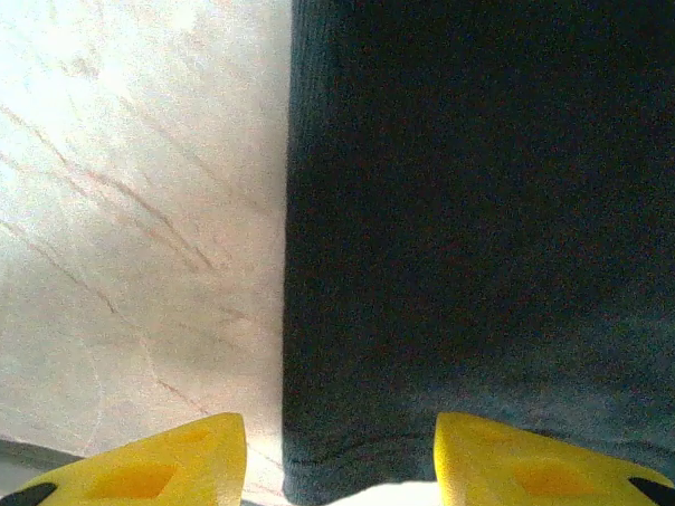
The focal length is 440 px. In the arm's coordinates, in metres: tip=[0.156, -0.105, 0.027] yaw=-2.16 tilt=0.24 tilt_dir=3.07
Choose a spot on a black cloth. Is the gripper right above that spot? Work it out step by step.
Black cloth: at (493, 231)
Spot straight below the gripper: (333, 386)
Error right in the image ≈ 0.030 m
Error up in the image ≈ 0.041 m
Image right, in the arm's axes = (cos(yaw), sin(yaw)) = (cos(-2.16), sin(-2.16)) = (-0.556, -0.831)
Image up, in the arm's axes = (-sin(yaw), cos(yaw)) = (0.831, -0.556)
Move = error right · image right + error up · image up = 0.030 · (-0.556, -0.831) + 0.041 · (0.831, -0.556) = (0.017, -0.048) m
Target = tip + move = (0.156, -0.105) + (0.017, -0.048) = (0.173, -0.153) m
Length of the move = √(0.017² + (-0.048)²) = 0.051 m
Lined up (within 0.02 m)? 0.051 ≥ 0.02, so no
